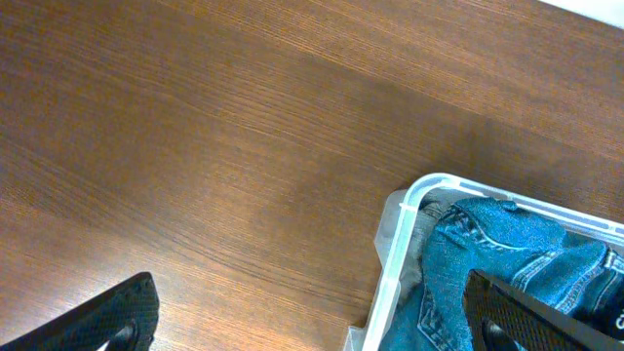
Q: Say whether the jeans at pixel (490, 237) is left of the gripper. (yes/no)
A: no
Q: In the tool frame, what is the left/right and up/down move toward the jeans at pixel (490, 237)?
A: right by 5.3 inches, then down by 2.9 inches
